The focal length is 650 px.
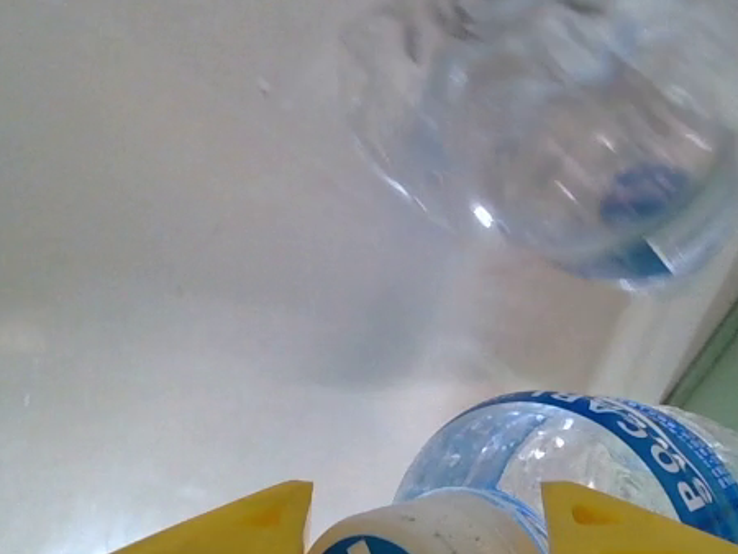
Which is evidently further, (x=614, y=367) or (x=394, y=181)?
(x=614, y=367)

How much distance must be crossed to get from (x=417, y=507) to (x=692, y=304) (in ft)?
1.245

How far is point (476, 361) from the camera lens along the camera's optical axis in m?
0.210

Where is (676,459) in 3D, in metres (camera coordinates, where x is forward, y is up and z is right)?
(0.120, -0.035, 0.059)

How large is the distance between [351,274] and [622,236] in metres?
0.059

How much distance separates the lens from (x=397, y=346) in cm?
17.0

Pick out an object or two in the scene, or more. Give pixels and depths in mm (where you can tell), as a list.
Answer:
- held bottle (614, 459): 118 mm
- blurred clear bottle (564, 66)

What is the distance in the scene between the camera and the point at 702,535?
0.231ft

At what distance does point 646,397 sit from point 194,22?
0.430 meters

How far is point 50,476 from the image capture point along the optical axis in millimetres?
112

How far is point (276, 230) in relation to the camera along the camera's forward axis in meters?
0.120

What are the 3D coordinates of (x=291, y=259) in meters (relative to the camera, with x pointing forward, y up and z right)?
(0.127, 0.003, -0.015)

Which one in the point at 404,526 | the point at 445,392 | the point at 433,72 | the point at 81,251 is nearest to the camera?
the point at 404,526

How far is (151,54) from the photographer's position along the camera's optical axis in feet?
0.292

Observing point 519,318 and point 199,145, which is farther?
point 519,318

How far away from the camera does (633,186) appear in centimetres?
10.1

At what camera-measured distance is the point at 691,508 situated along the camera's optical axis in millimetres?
114

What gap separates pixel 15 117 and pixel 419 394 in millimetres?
136
